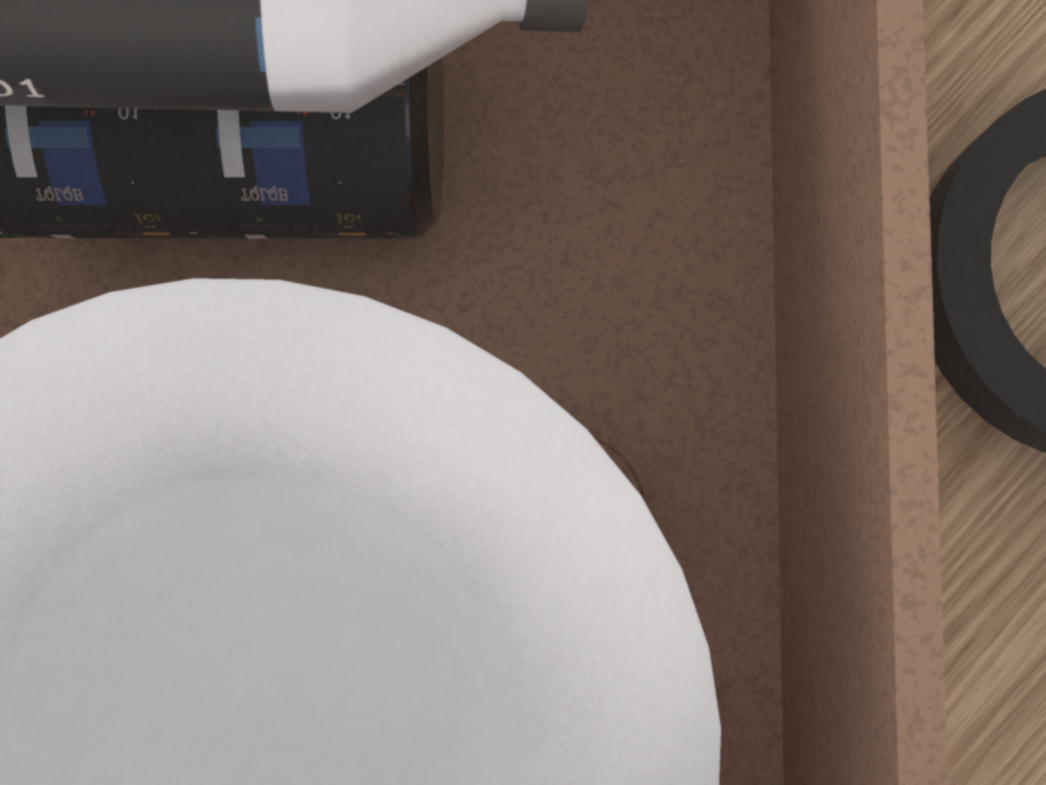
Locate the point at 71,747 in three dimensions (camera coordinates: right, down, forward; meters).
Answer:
(-0.096, 0.075, 0.281)

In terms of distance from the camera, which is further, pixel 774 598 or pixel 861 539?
pixel 774 598

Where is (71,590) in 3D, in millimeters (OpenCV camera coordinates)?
(-94, 41, 277)

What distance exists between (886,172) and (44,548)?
18.7 centimetres

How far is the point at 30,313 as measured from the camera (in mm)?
376

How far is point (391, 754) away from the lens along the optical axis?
10.95 inches

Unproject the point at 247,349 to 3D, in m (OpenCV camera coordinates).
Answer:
(-0.054, -0.008, 0.258)

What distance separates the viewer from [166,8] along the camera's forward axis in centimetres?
25.4

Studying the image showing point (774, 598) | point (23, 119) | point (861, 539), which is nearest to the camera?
point (861, 539)

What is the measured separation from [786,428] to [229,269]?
16.2cm

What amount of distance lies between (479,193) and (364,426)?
134 millimetres

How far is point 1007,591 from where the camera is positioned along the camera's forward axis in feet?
1.206

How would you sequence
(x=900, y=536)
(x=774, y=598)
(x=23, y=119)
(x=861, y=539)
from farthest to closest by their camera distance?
(x=774, y=598)
(x=23, y=119)
(x=861, y=539)
(x=900, y=536)

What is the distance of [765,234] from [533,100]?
0.077 m

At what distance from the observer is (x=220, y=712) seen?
0.914 feet

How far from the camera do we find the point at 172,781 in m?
0.281

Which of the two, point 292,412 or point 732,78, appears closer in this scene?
point 292,412

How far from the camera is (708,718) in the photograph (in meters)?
0.260

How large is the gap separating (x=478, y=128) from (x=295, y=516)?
0.500 feet

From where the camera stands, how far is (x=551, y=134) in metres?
0.380

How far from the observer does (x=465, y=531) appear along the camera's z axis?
0.877ft

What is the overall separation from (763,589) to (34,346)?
0.204m
